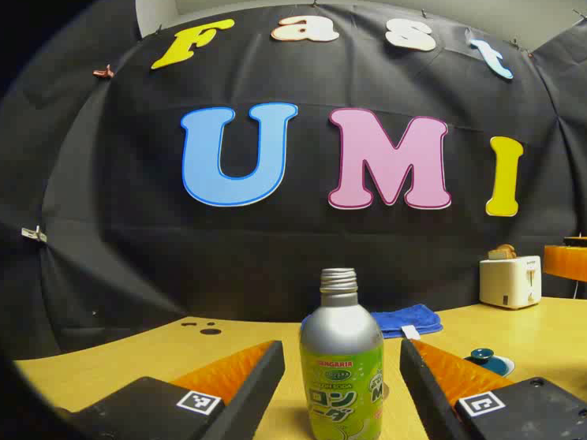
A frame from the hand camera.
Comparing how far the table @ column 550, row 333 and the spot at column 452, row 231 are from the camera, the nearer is the table @ column 550, row 333.
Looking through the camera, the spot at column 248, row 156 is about 612 mm away.
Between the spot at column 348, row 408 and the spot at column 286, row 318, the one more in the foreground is the spot at column 348, row 408.
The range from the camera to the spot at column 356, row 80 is 619 mm.
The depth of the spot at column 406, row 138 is 612 mm.
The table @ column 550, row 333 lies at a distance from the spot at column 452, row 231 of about 437 mm.
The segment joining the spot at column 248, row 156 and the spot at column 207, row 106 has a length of 228 mm.
